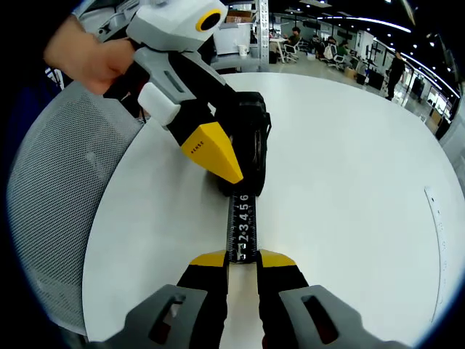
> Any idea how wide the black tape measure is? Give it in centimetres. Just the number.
2.2
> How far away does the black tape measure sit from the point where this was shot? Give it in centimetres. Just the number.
12.3
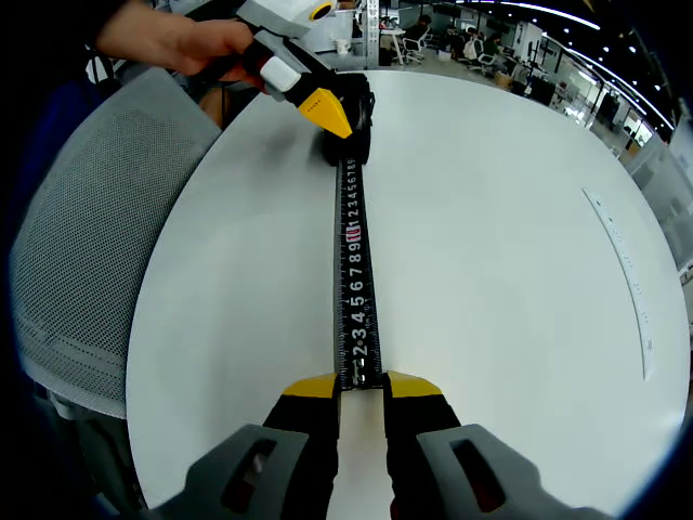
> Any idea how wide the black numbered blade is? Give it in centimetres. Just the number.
2.2
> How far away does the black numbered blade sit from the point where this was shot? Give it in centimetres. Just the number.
11.5
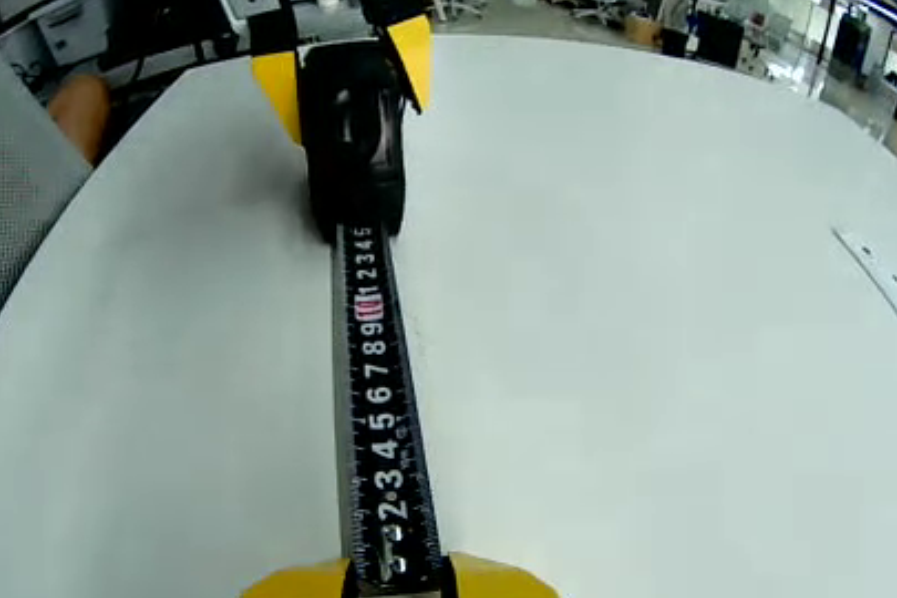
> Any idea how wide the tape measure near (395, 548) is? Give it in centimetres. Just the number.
2.3
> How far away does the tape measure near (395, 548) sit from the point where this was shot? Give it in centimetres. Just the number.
11.4
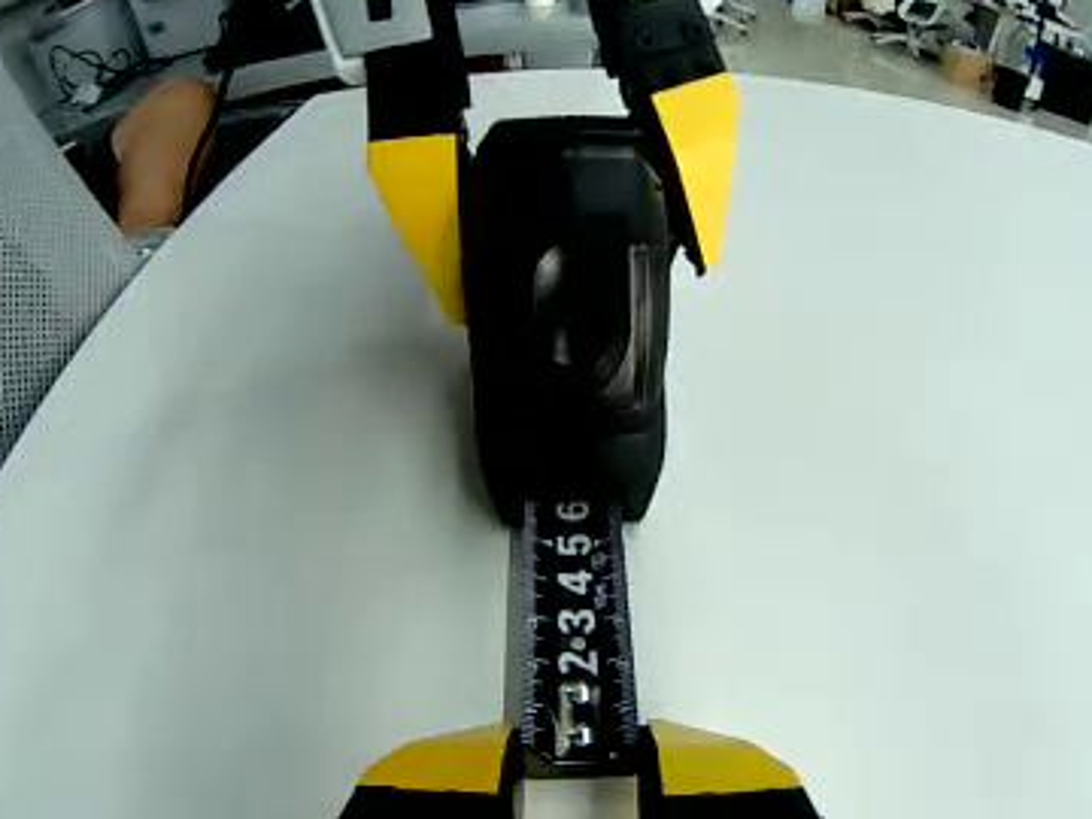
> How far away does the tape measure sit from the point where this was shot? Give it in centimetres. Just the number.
13.1
